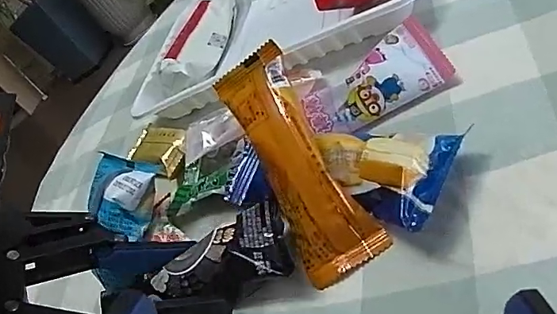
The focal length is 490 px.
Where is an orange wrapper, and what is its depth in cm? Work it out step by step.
Position in the image: (336, 237)
Endpoints: (237, 67), (355, 268)
Span in the image = √((355 - 237)² + (268 - 67)²) = 233 px
True span ≈ 10.8 cm
Depth = focal length · true span / span in the image = 490 · 10.8 / 233 = 22.7 cm
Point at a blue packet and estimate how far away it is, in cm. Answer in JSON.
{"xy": [120, 198], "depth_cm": 28.0}
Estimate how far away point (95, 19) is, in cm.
219.0
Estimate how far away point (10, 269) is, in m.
0.178
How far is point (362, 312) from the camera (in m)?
0.200
